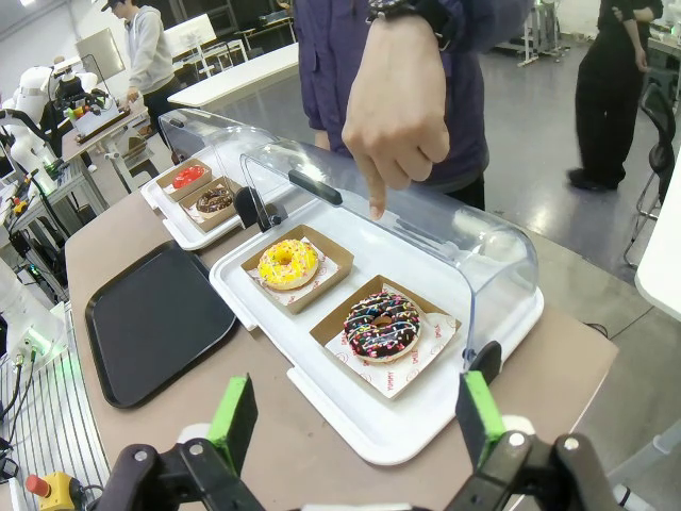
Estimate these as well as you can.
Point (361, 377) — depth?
It's about 44.2cm away.
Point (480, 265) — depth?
It's about 32.2cm away.
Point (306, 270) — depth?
It's about 55.4cm away.
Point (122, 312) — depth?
It's about 66.4cm away.
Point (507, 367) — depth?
It's about 39.8cm away.
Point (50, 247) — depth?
It's about 166.9cm away.
